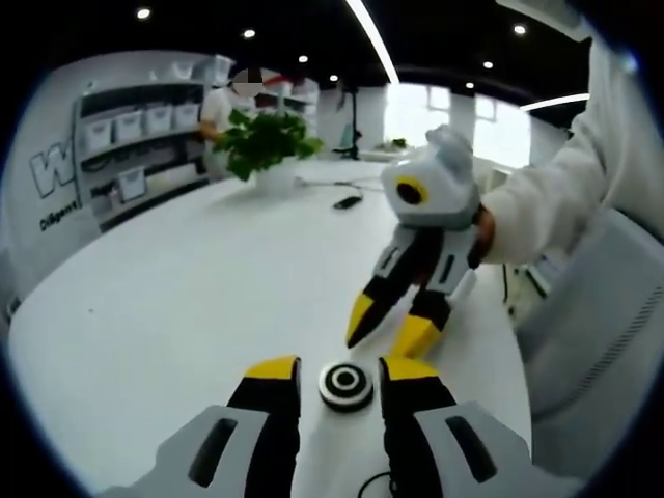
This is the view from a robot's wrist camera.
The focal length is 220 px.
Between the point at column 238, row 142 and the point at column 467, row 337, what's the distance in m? 0.721
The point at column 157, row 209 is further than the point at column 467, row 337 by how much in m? 0.499
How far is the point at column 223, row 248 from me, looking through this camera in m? 0.370
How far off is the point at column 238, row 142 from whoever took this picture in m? 0.564
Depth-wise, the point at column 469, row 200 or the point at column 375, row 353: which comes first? point at column 469, row 200
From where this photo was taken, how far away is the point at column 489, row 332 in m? 0.195
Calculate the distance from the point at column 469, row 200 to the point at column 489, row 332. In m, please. 0.154
